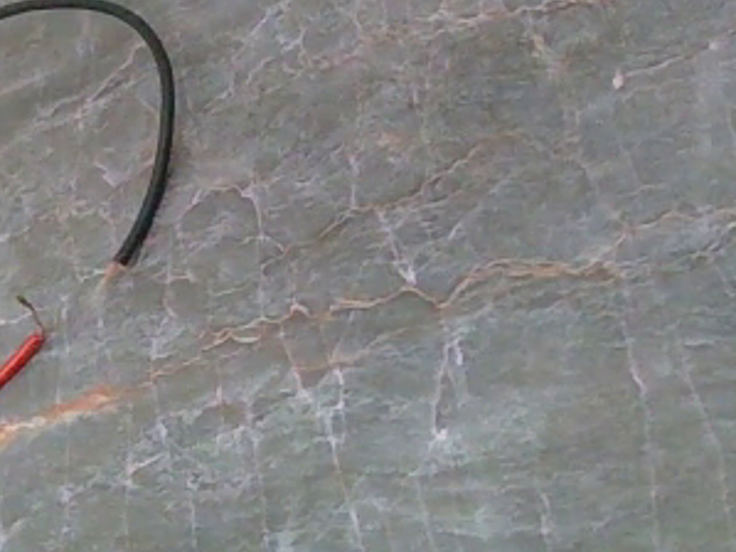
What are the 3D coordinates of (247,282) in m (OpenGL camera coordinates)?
(-0.025, -0.001, -0.199)

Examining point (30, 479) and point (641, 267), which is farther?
point (30, 479)

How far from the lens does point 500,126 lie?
0.178 metres

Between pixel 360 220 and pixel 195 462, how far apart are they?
0.188 ft

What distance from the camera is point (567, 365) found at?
0.154 metres

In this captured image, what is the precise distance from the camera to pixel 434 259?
17.6 centimetres

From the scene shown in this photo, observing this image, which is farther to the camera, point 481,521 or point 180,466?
point 180,466

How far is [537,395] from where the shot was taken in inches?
6.11

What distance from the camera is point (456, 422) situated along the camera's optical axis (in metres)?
0.161

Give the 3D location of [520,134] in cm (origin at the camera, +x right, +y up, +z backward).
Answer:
(2.8, 2.6, -17.6)

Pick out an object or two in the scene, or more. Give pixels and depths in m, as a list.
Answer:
- worktop [658, 45]: 0.167 m

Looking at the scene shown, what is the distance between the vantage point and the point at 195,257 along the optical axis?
0.691 ft

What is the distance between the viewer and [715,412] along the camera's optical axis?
13.9 centimetres

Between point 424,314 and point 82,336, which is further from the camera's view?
point 82,336

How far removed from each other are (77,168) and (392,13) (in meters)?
0.095

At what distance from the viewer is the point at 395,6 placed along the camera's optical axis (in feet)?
0.674

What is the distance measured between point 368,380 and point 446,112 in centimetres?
5.4

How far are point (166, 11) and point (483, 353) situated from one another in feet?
0.463
